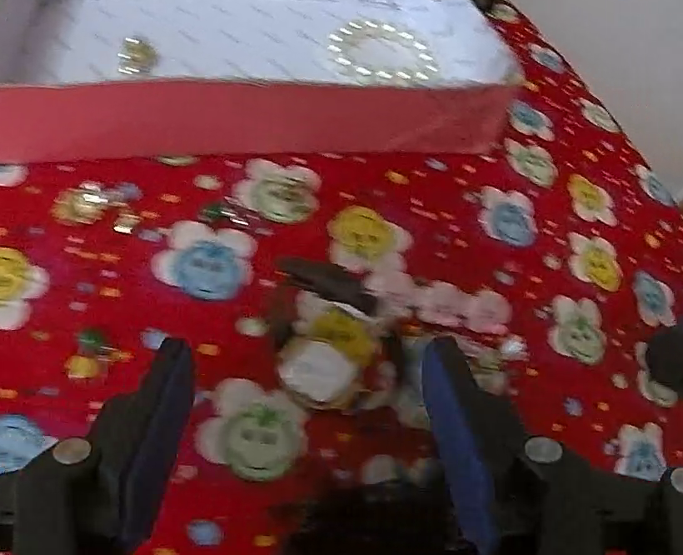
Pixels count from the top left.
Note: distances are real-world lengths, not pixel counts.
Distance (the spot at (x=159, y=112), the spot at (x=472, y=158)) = 17.2 cm.
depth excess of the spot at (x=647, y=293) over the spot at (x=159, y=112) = 6.4 cm.
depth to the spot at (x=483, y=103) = 24.8 cm.
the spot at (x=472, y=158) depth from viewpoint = 27.9 cm.
